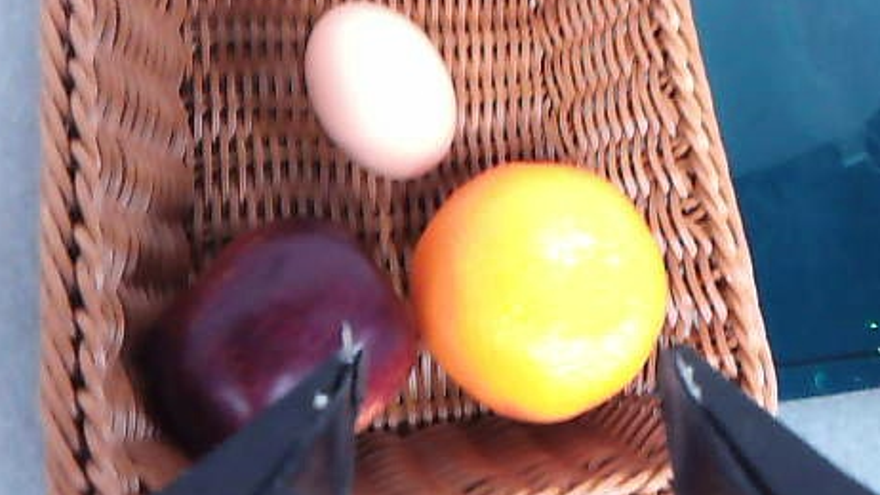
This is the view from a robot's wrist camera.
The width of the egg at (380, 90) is 43mm.
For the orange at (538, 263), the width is 75mm.
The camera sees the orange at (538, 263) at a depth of 243mm.
